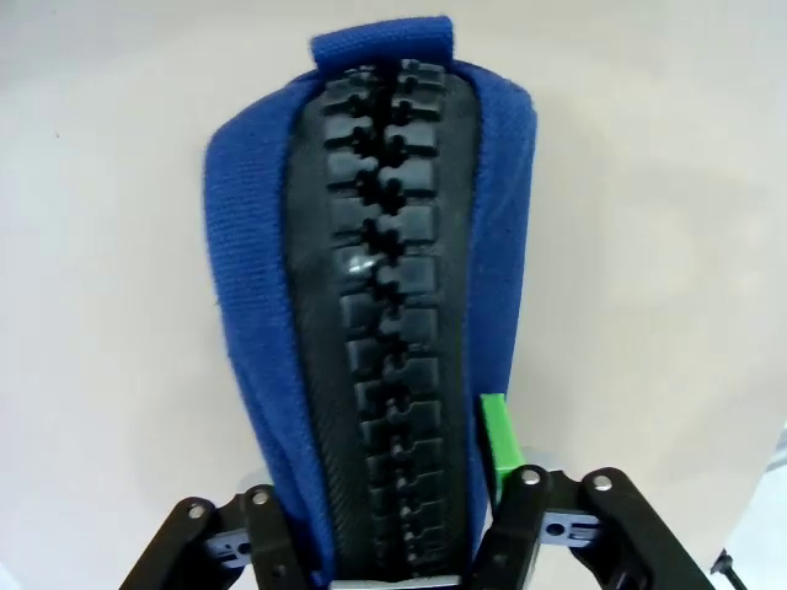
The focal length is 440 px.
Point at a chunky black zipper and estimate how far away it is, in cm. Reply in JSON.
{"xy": [375, 257], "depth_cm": 7.2}
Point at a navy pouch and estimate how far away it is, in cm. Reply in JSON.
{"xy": [367, 189], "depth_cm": 7.2}
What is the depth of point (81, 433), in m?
0.174
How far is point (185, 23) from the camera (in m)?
0.129
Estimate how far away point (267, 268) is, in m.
0.072
